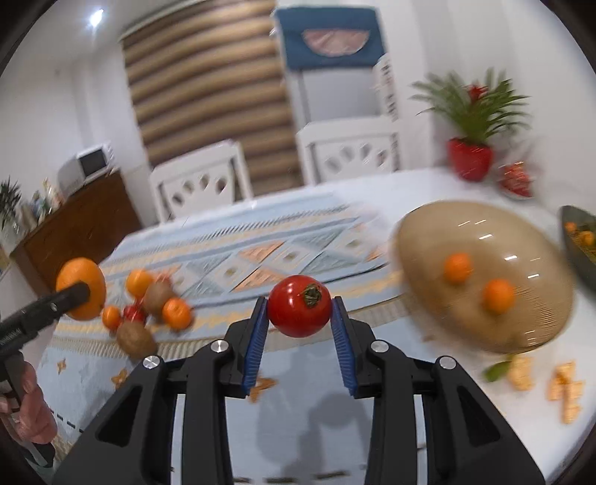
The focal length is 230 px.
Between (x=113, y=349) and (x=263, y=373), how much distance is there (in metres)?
0.26

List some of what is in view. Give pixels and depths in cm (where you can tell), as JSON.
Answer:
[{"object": "white table", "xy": [521, 418]}, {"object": "red tomato", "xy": [300, 305], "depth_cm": 10.7}, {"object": "darker bowl", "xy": [576, 243]}, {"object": "tan glass bowl", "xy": [521, 328]}, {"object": "red-potted plant", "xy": [470, 123], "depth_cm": 42.5}]

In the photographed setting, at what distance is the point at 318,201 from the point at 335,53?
2.943ft

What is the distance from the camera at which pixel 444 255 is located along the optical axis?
29.6 centimetres

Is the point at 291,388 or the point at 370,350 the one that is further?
the point at 291,388

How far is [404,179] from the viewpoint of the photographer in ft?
1.92

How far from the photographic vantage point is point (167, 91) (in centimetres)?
130.6

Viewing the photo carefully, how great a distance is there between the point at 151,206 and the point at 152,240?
162.5 cm

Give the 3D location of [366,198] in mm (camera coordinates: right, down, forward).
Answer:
(160, -113, 515)

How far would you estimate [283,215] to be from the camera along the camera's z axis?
0.49m

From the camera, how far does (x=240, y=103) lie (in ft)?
4.88

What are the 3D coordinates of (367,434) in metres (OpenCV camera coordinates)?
(0.057, 0.157, 0.138)

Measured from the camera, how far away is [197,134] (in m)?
1.56

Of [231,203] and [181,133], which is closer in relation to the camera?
[231,203]

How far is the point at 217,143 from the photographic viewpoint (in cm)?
163.6

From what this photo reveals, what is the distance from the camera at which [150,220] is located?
1871 mm

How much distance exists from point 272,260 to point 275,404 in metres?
0.22

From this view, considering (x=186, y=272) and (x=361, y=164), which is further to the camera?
(x=361, y=164)
